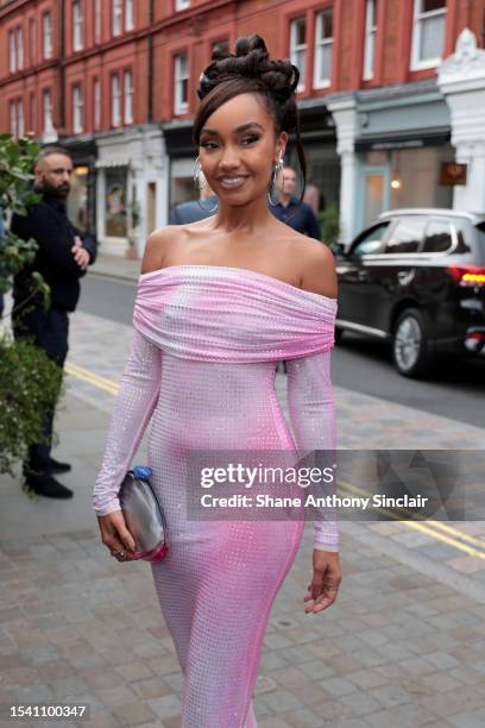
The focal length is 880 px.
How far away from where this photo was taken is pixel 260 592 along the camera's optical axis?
2.14 m

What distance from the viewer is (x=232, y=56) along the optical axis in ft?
7.21

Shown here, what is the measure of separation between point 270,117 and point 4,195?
10.00 ft

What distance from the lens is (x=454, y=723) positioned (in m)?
3.16

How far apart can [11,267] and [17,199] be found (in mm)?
391

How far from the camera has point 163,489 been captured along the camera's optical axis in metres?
2.18

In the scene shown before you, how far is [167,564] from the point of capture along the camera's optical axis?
7.18ft

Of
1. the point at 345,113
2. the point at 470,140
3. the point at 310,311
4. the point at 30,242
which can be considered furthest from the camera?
the point at 345,113

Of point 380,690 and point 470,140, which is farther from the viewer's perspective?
point 470,140

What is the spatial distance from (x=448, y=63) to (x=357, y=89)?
11.0ft

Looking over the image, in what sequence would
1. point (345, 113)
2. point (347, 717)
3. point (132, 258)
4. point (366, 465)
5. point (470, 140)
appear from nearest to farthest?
point (347, 717) < point (366, 465) < point (470, 140) < point (345, 113) < point (132, 258)

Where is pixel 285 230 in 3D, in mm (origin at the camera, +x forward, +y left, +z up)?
(2201, -109, 335)

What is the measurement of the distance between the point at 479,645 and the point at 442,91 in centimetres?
1676

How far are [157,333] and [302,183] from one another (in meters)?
0.62

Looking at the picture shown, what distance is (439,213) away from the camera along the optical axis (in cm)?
1057

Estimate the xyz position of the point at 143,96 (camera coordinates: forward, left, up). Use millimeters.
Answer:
(31453, 3556, 9561)

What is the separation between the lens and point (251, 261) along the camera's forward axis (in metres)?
2.11

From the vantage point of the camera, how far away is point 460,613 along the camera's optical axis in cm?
407

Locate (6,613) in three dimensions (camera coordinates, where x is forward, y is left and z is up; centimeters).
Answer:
(388, 104, -110)

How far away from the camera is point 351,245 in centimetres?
1215

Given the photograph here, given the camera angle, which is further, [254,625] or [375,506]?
[375,506]

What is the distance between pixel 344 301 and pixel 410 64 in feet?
33.7

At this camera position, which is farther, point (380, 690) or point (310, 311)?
point (380, 690)
